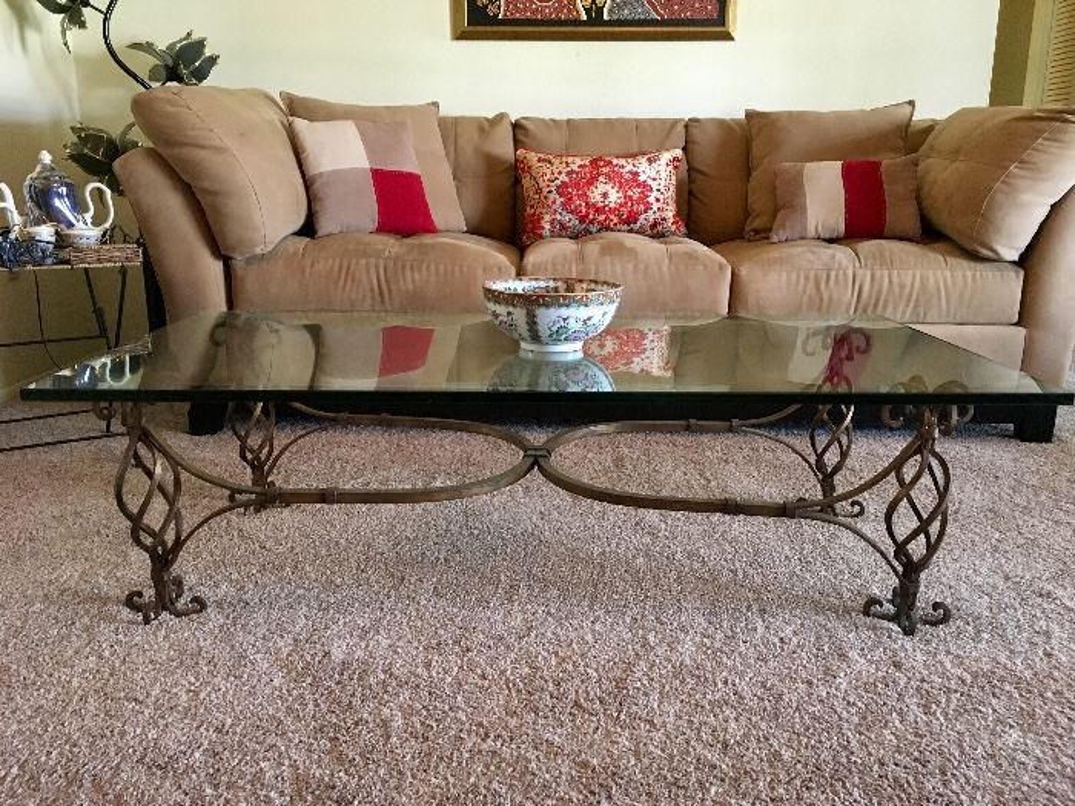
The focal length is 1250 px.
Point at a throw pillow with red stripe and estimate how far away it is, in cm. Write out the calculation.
Location: (848, 200)
Edges: (777, 203), (917, 197)
Span in pixels = √((917 - 777)² + (203 - 197)²) = 140 px
Real span ≈ 39.2 cm
Depth = focal length × real span / span in pixels = 1250 × 39.2 / 140 = 350.0 cm
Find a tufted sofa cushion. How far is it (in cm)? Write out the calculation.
Location: (873, 283)
Edges: (734, 274), (1020, 289)
Span in pixels = √((1020 - 734)² + (289 - 274)²) = 286 px
Real span ≈ 73.4 cm
Depth = focal length × real span / span in pixels = 1250 × 73.4 / 286 = 320.8 cm
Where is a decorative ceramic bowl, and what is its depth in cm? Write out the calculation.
Location: (552, 310)
Edges: (489, 310), (615, 310)
Span in pixels = 615 - 489 = 126 px
Real span ≈ 24.6 cm
Depth = focal length × real span / span in pixels = 1250 × 24.6 / 126 = 244.0 cm
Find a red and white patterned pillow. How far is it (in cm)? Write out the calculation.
Location: (598, 195)
Edges: (522, 195), (674, 194)
Span in pixels = √((674 - 522)² + (195 - 194)²) = 152 px
Real span ≈ 43.9 cm
Depth = focal length × real span / span in pixels = 1250 × 43.9 / 152 = 361.0 cm
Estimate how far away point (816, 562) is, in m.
2.543
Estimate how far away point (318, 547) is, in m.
2.583
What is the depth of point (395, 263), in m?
3.198
